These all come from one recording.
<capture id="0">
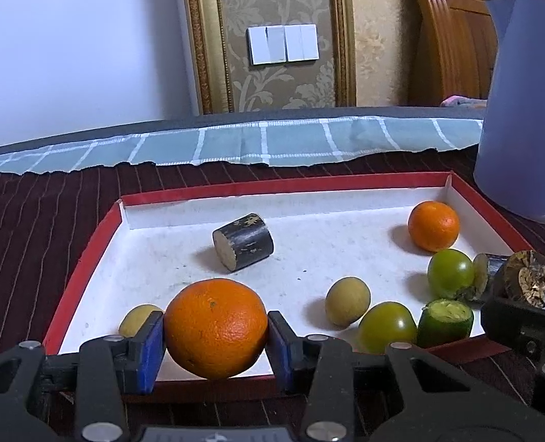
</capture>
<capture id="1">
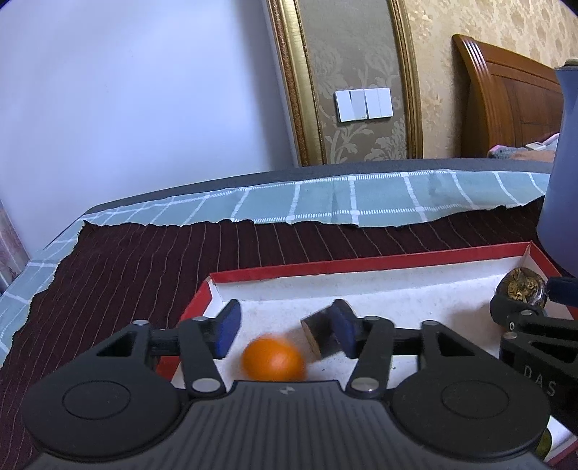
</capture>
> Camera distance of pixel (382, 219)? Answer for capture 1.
0.329 m.
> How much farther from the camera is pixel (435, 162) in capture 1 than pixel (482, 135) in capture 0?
0.067 m.
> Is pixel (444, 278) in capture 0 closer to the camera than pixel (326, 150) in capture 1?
Yes.
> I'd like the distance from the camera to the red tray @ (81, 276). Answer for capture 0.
0.231 m.
